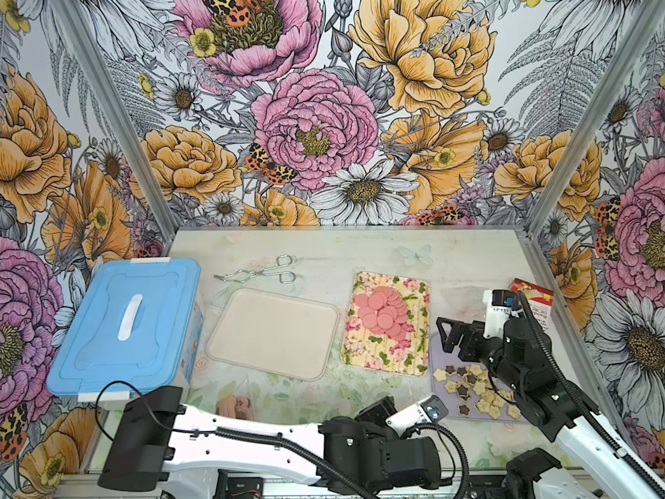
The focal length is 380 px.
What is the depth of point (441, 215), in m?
1.260
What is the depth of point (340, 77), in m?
0.916
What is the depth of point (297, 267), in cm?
114.4
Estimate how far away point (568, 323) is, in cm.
107.2
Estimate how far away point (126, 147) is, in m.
1.008
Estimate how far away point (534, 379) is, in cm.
59.1
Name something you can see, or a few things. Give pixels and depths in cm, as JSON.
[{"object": "metal scissors", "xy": [282, 262], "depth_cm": 115.6}]
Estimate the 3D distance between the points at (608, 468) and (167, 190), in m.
1.201
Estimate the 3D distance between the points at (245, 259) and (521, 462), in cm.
86.0
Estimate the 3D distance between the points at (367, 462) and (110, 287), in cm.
70.3
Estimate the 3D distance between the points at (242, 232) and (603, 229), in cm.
103.0
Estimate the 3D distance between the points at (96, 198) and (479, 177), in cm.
102.9
